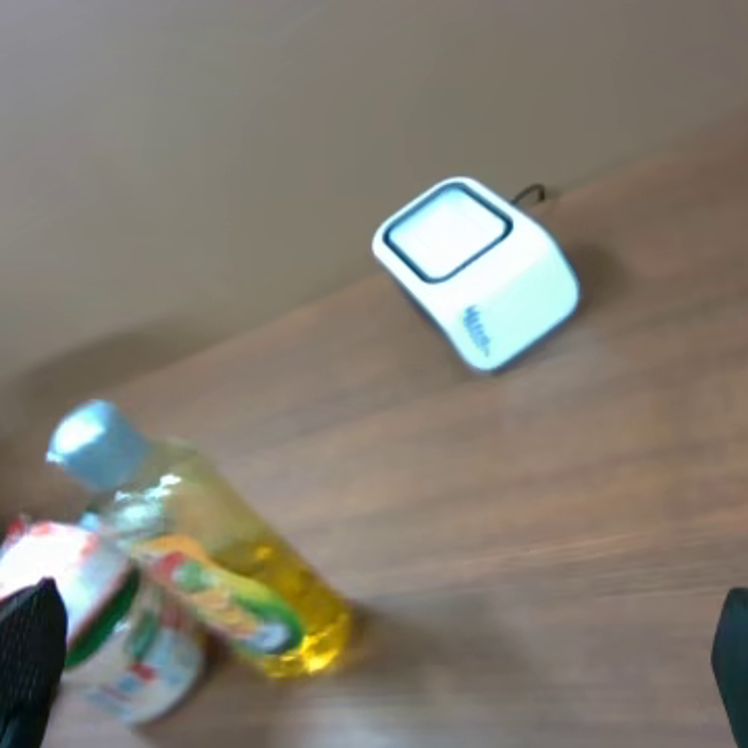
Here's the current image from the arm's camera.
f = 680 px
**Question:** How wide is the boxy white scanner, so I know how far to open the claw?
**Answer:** 0.090 metres

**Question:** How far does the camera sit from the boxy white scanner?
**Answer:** 0.434 metres

